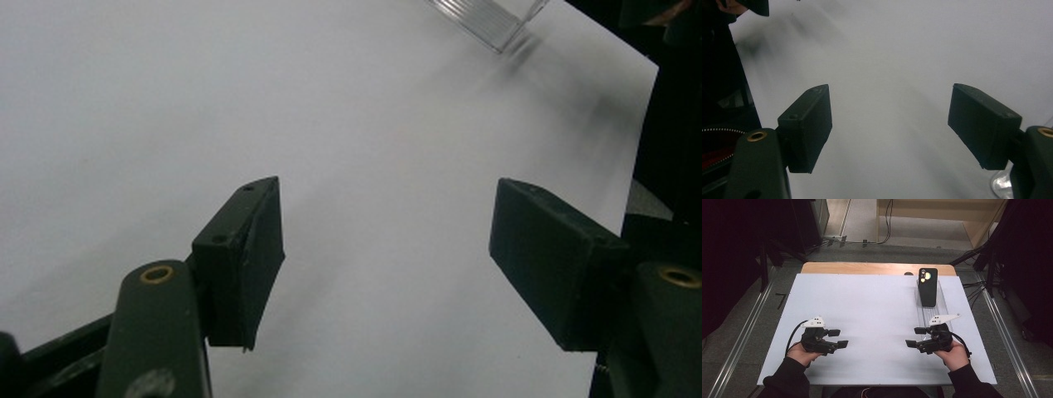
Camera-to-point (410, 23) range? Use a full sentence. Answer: Point (410, 23) appears at a camera distance of 12.2 in.
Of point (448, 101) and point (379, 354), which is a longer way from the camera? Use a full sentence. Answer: Of the two, point (448, 101) and point (379, 354), the farther is point (448, 101).
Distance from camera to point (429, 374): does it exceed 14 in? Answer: Nope.
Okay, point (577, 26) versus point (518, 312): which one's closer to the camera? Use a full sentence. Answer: When point (577, 26) and point (518, 312) are compared by distance to the camera, the closer is point (518, 312).
